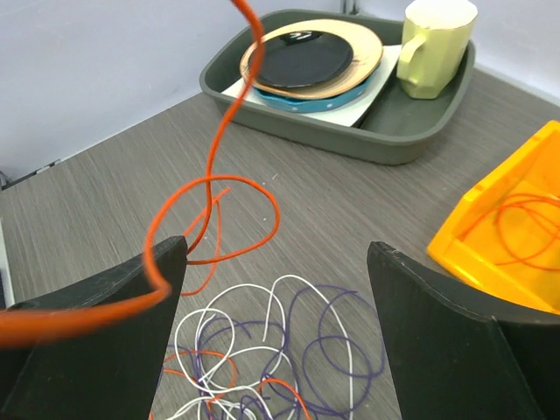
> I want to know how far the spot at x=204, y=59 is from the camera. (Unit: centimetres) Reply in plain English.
The distance from the camera to the spot at x=204, y=59 is 62.0 cm.
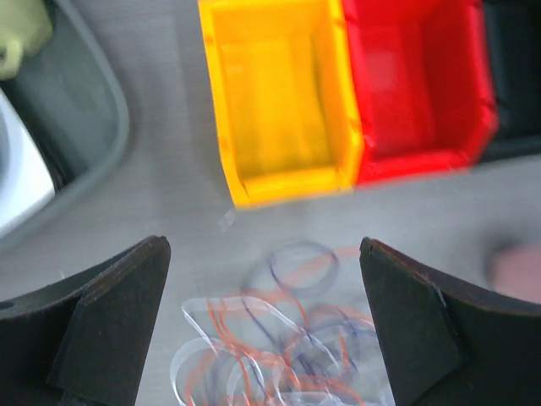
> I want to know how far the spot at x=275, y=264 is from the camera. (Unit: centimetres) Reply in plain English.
The distance from the camera to the spot at x=275, y=264 is 36.2 cm.
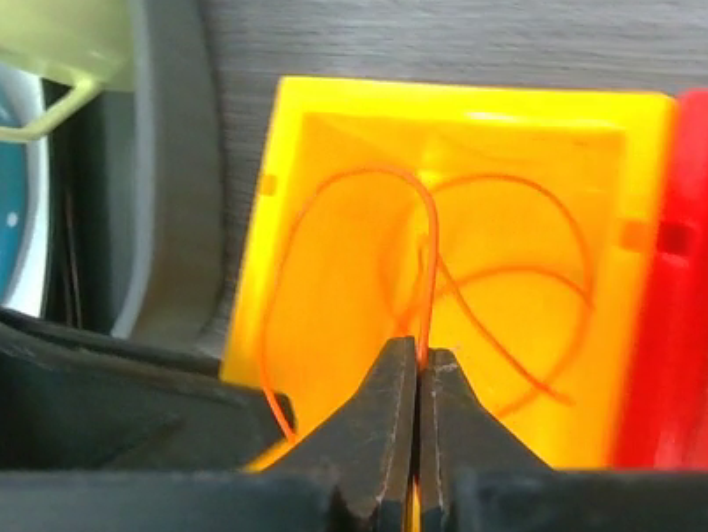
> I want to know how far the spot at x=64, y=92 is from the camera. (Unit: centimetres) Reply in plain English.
The distance from the camera to the spot at x=64, y=92 is 37.7 cm.
